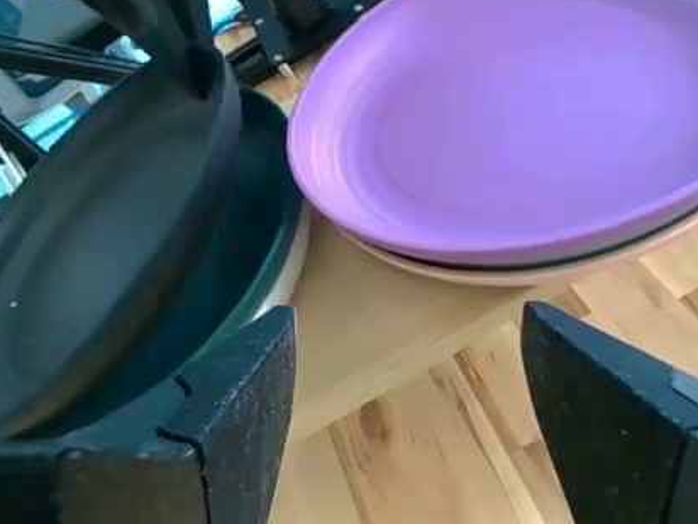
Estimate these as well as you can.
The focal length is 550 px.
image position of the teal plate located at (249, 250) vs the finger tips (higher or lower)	higher
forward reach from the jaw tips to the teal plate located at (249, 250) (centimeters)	13
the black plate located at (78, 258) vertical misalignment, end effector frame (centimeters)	down 5
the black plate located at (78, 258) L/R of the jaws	left
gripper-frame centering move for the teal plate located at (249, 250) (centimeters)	left 6, then down 4
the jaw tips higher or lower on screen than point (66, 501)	higher
